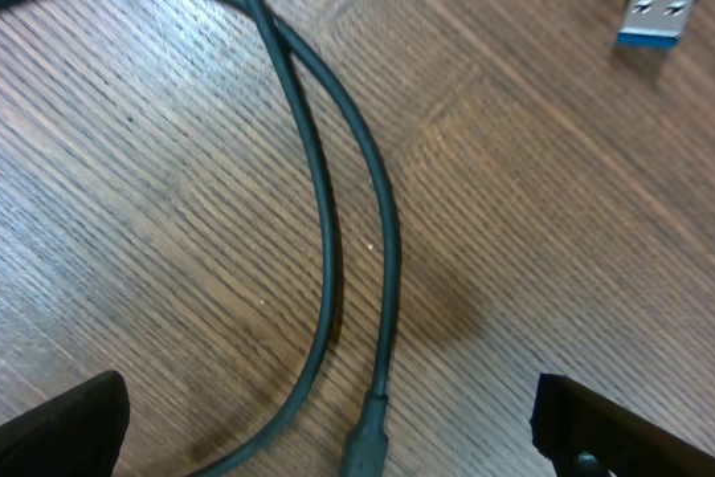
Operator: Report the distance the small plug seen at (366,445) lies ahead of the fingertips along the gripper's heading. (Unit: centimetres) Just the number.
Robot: 1.1
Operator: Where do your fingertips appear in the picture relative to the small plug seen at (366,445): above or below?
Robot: above
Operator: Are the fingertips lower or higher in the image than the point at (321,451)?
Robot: higher
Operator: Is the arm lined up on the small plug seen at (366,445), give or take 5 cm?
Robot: yep
